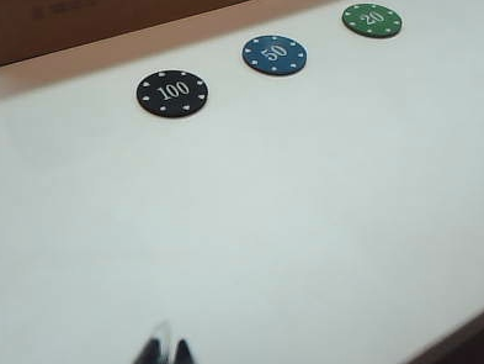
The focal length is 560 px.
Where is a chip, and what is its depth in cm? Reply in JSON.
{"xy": [173, 94], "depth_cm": 30.0}
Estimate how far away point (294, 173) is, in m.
0.264
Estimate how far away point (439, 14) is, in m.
0.381
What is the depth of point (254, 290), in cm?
21.7
